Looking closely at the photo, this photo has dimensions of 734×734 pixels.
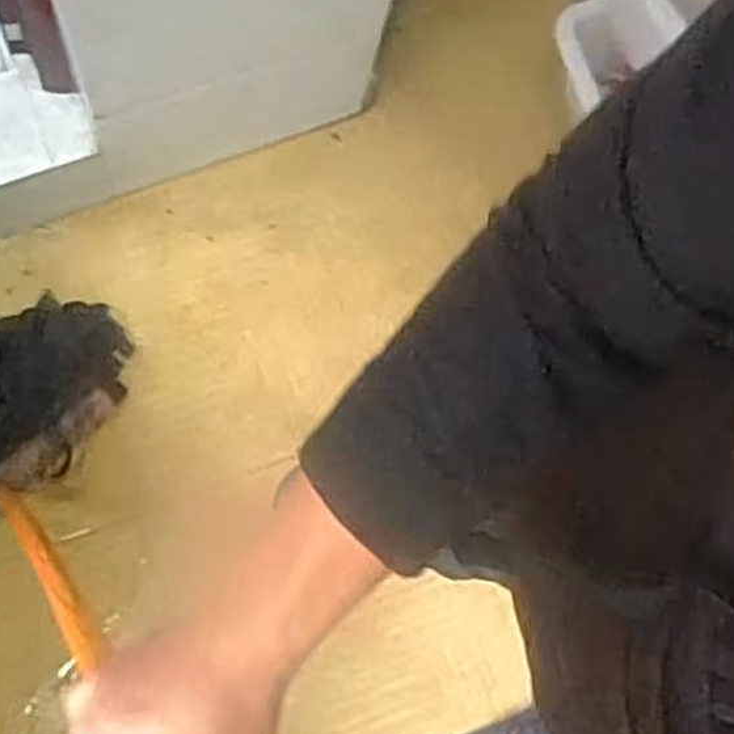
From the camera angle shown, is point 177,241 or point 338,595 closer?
point 338,595

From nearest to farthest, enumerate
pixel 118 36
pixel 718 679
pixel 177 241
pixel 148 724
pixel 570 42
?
pixel 718 679
pixel 148 724
pixel 118 36
pixel 570 42
pixel 177 241

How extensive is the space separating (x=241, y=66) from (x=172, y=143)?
156mm

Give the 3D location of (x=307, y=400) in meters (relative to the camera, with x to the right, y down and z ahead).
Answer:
(-0.083, 0.044, 1.338)

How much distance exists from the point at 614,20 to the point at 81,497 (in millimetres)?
861

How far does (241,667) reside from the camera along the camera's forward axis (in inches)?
17.32

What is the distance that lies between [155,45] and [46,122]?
0.682 feet

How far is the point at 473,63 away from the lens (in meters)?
1.51

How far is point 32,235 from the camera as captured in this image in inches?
52.43

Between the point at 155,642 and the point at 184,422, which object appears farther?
the point at 184,422

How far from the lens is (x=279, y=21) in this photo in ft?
3.89

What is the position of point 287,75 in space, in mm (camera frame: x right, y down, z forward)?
(-107, -393, 1309)

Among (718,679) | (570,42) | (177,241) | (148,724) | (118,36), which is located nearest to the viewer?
(718,679)

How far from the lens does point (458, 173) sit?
4.845 ft

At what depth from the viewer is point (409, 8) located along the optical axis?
4.818 ft

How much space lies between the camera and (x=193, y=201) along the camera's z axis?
139.5 centimetres

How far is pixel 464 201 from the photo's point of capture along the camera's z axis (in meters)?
1.47

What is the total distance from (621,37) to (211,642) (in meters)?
0.96

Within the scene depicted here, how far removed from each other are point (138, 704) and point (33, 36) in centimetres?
98.3

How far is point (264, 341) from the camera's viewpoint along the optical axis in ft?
4.46

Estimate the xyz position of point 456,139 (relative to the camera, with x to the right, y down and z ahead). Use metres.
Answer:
(0.129, -0.338, 1.486)

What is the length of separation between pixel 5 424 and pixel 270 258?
437 mm

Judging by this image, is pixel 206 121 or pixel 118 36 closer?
pixel 118 36
